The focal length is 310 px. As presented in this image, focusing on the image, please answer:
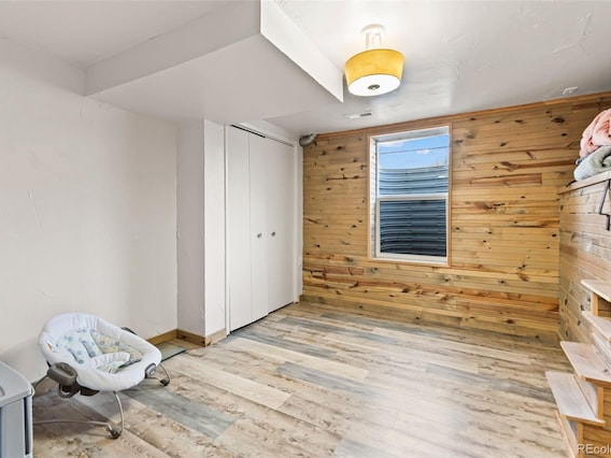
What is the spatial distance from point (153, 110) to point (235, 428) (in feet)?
7.99

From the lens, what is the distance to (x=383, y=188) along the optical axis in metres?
3.92

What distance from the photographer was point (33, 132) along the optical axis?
6.57 feet

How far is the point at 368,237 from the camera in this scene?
381 cm

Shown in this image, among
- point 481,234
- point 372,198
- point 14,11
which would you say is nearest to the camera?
point 14,11

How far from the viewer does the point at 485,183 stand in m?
3.18

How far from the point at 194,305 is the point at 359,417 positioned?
70.4 inches

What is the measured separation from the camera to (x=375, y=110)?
312 cm

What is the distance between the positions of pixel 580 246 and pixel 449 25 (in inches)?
75.6

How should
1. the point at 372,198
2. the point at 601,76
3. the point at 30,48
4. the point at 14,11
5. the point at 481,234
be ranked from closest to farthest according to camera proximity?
1. the point at 14,11
2. the point at 30,48
3. the point at 601,76
4. the point at 481,234
5. the point at 372,198

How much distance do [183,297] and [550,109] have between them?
3.93 m

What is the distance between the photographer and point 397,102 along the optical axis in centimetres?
292

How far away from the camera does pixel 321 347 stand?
9.18 feet

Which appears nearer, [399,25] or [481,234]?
[399,25]

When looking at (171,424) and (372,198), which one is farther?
(372,198)

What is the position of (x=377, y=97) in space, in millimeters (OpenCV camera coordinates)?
(649, -1200, 2791)

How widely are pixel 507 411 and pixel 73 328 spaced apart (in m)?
2.85

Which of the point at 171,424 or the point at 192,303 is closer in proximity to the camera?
the point at 171,424

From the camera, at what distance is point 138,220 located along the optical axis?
8.69 feet

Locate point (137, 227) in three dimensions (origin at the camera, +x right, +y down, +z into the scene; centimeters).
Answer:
(-147, -1, 264)

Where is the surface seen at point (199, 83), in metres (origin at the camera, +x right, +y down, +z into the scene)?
(-0.71, -0.97, 2.03)

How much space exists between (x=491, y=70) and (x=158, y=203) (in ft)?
9.66

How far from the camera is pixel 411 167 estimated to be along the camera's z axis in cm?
370
